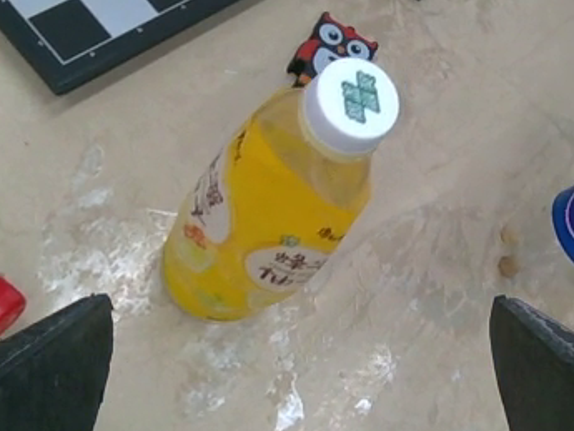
If paper is unrolled rightward across the image from beyond both, which of the white cap at <351, 100> or the yellow bottle at <263, 220> vanishes under it first?
the yellow bottle
In a mirror-image copy of the picture, is the yellow bottle at <263, 220> farther left than the white cap at <351, 100>?
no
